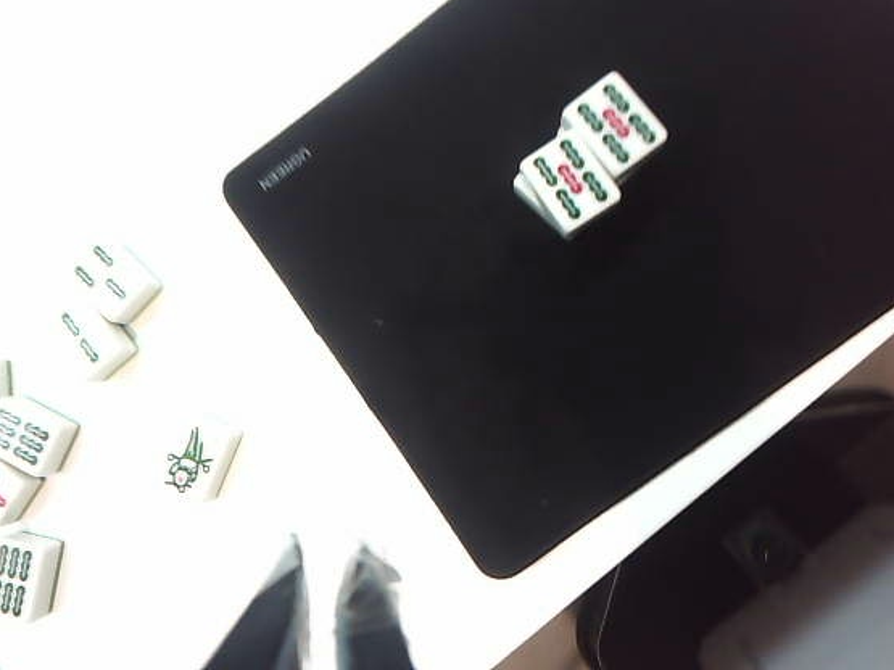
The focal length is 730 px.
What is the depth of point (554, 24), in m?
0.423
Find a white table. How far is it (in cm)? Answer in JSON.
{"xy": [110, 89], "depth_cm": 47.5}
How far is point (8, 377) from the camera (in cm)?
45.9
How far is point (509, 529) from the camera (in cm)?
39.9
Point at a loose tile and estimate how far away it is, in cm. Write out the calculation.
Location: (13, 445)
Edges: (14, 466), (45, 404)
Apparent size = sqrt((45 - 14)^2 + (466 - 404)^2) = 69 px
True size ≈ 4.0 cm
Depth = focal length * true size / apparent size = 730 * 4.0 / 69 = 42.3 cm
